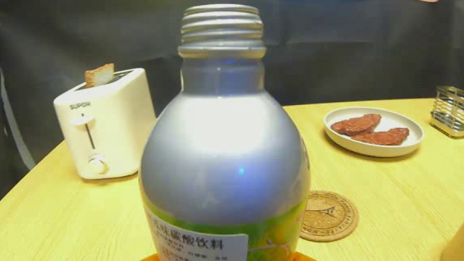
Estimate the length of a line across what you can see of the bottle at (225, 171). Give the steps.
Real size ≈ 5.6 cm
Edge pixels: (143, 153), (309, 191)
Size in pixels = √((309 - 143)² + (191 - 153)²) = 170 px
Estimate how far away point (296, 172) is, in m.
0.08
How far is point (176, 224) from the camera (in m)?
0.08
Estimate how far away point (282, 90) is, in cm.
70.7
